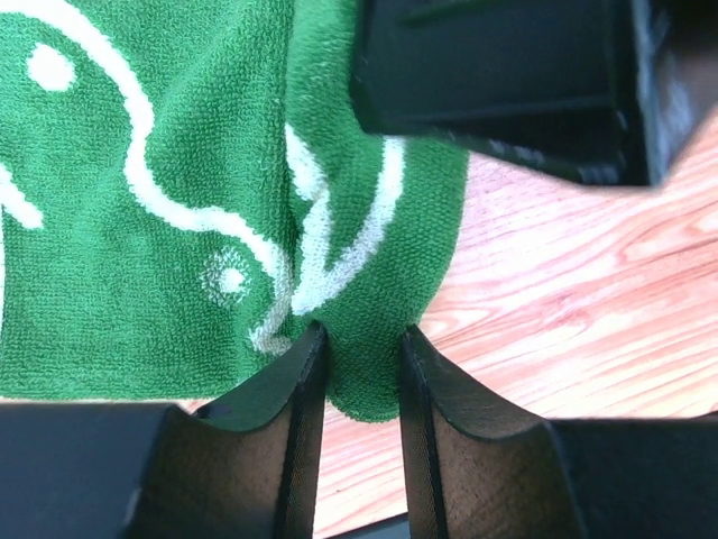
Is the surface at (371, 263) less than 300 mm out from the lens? yes
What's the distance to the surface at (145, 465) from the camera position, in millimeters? Roughly 33 mm from the viewpoint.
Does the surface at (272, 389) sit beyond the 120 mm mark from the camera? no
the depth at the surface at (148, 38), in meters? It's roughly 0.120 m from the lens.
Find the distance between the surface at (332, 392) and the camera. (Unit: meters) Estimated at 0.140 m.
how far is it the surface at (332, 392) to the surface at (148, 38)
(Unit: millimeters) 116 mm or so.
